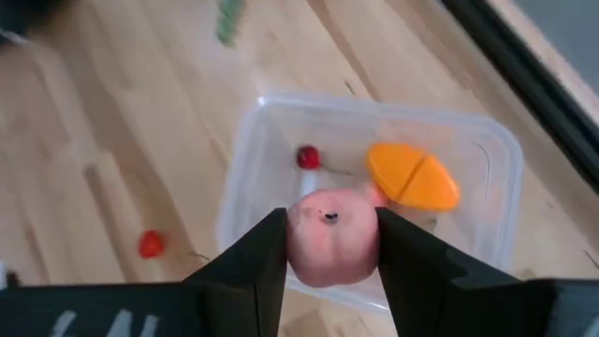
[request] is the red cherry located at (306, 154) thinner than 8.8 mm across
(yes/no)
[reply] No
